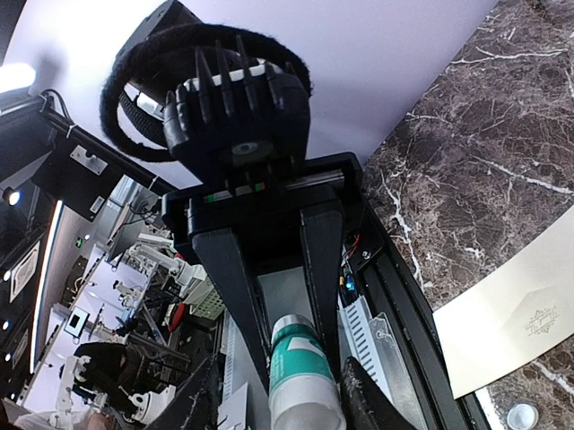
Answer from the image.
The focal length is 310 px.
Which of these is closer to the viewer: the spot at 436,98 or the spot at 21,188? The spot at 436,98
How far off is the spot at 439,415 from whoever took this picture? Roughly 0.234 metres
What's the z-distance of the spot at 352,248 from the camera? Roughly 0.508 metres
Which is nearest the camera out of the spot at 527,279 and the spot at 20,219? The spot at 527,279
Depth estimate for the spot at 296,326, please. Roughly 0.125 metres
